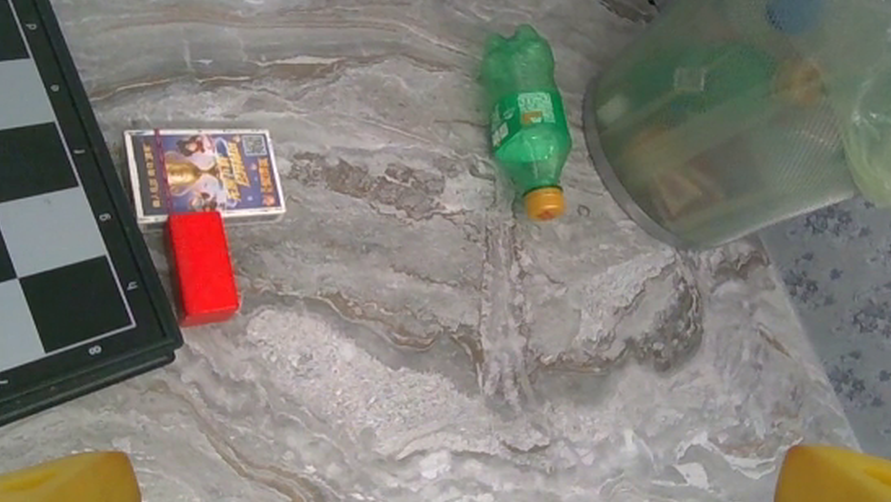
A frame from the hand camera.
length estimate for the red block: 63 mm
the red block breadth: 30 mm
grip width for the green soda bottle: 59 mm
nearer of the red block and the chessboard: the chessboard
